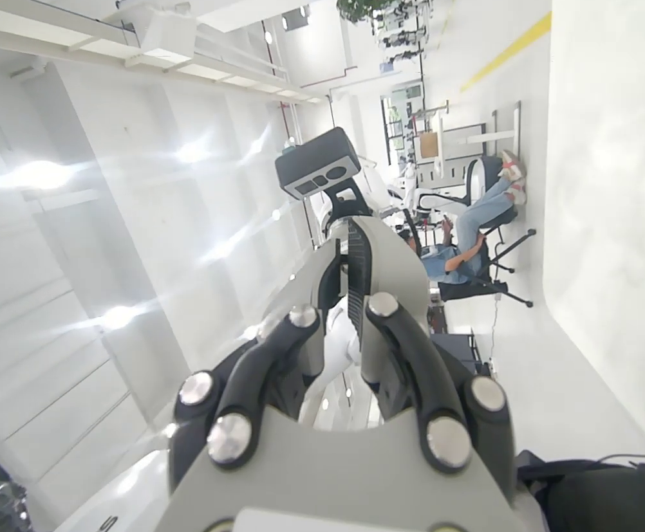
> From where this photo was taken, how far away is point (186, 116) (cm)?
490 centimeters
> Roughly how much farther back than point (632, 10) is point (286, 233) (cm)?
667 centimeters
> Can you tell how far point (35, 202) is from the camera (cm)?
345 centimeters
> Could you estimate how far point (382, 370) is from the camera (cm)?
9 centimeters
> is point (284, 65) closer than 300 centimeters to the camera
nope
